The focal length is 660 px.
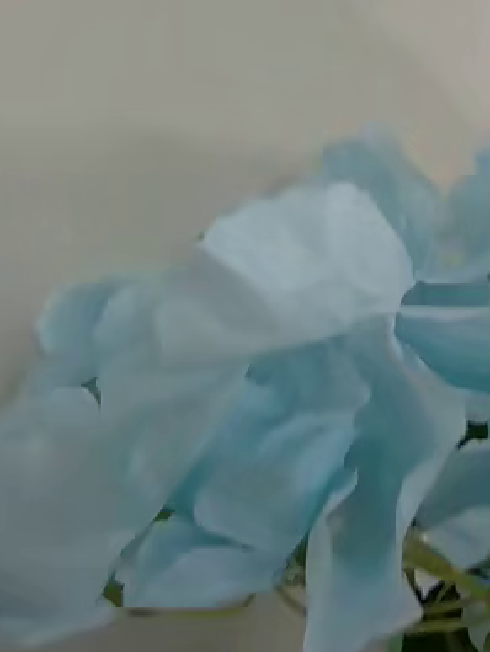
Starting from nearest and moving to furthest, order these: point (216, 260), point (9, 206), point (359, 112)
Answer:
point (216, 260), point (9, 206), point (359, 112)

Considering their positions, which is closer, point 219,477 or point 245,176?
point 219,477

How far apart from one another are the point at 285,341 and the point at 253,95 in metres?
0.087

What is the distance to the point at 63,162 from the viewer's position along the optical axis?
0.142m

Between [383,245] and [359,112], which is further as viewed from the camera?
[359,112]

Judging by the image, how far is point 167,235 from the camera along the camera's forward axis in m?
0.158

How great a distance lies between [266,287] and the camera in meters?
0.088

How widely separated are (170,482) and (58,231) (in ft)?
0.235

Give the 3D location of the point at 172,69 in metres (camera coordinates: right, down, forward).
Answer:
(-0.016, -0.058, 0.146)

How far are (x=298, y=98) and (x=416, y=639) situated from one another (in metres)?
0.164

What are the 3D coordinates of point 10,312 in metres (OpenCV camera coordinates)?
(-0.051, -0.003, 0.148)

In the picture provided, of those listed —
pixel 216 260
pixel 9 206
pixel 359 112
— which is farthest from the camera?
pixel 359 112

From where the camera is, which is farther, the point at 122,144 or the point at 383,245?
the point at 122,144

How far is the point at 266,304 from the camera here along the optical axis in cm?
8.9

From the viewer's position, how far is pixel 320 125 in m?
0.168

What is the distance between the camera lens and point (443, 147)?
0.188m

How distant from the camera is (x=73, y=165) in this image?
0.471 ft

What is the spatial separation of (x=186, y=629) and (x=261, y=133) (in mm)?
143

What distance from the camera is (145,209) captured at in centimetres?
15.4

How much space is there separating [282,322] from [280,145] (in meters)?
0.087

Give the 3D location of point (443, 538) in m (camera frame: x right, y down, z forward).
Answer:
(0.031, 0.033, 0.103)

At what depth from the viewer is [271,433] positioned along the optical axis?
96 millimetres

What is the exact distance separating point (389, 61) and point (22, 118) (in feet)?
0.313
